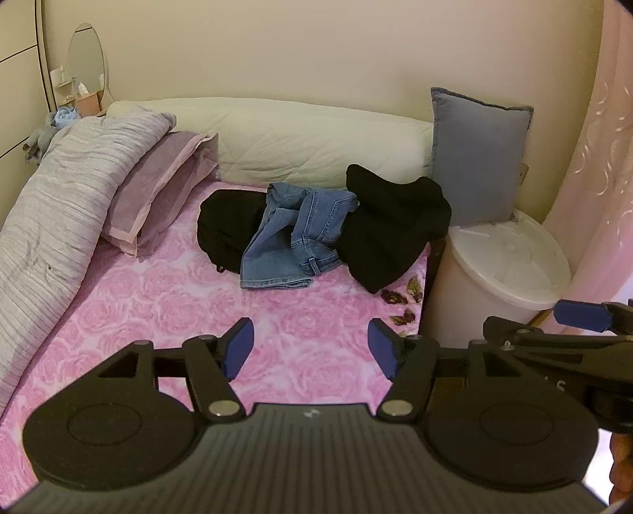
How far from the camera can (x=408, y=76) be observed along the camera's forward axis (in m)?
0.807

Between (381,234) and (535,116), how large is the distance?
0.750 meters

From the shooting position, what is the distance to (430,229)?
0.700m

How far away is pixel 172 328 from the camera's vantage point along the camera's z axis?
2.006ft

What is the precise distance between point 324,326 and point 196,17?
1.172 m

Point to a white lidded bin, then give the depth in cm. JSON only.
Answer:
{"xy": [502, 273], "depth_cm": 70.1}

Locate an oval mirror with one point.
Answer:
[84, 59]

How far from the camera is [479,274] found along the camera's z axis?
2.313 ft

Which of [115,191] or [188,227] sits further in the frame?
[188,227]

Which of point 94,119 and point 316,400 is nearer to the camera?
point 316,400

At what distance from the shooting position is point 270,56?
865 mm

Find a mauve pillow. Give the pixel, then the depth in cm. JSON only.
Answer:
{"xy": [158, 197], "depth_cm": 79.5}

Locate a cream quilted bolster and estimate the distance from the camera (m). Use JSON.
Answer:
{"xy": [284, 138], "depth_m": 0.887}

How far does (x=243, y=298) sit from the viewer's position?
68.4 cm

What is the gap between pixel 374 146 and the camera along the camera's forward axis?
0.848 metres

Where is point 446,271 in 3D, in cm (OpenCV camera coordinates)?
(42.9, 5.2, 85.3)

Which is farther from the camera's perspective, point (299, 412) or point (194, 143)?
point (194, 143)

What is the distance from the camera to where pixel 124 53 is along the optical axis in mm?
892

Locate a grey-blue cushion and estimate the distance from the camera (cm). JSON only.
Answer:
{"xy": [474, 158], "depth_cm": 73.9}

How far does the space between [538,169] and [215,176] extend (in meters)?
1.196

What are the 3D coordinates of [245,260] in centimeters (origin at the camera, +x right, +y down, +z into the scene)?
(-16.0, 1.4, 71.1)

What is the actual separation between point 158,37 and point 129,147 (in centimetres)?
61.9

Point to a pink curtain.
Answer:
(601,158)
